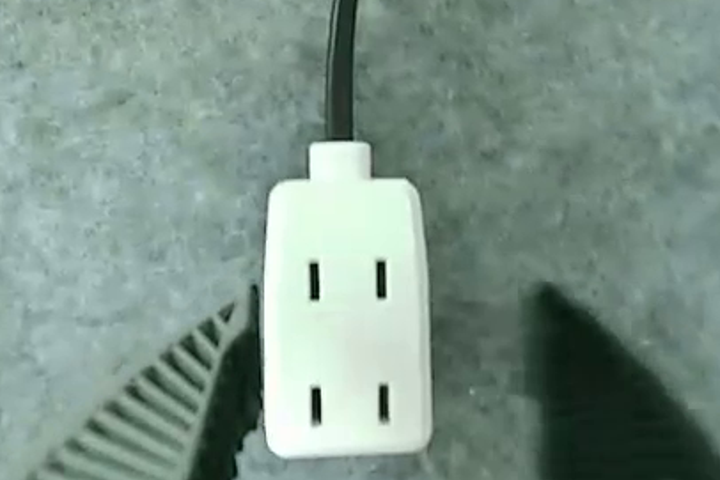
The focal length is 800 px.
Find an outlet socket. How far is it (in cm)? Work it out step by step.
Position in the image: (348, 317)
Opposite edges: (341, 141), (349, 453)
Size in pixels = sqrt((349 - 341)^2 + (453 - 141)^2) = 312 px
Physical size ≈ 5.5 cm
Distance = focal length * physical size / size in pixels = 800 * 5.5 / 312 = 14.1 cm
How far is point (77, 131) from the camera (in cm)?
16.0
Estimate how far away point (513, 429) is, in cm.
15.8
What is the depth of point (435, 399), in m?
0.158
